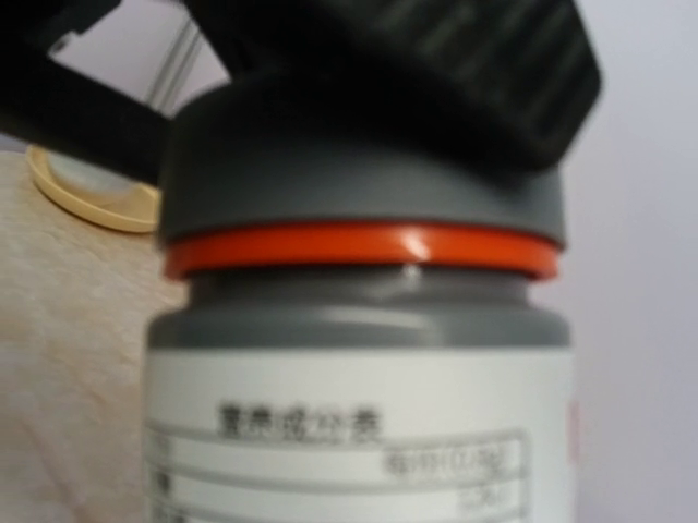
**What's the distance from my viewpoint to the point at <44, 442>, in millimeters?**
305 millimeters

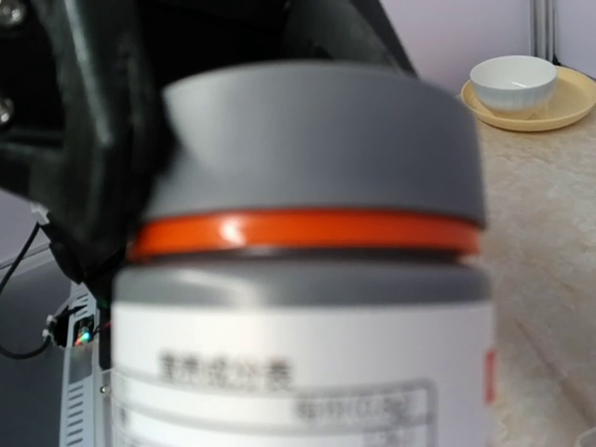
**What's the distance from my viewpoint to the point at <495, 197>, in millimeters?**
519 millimeters

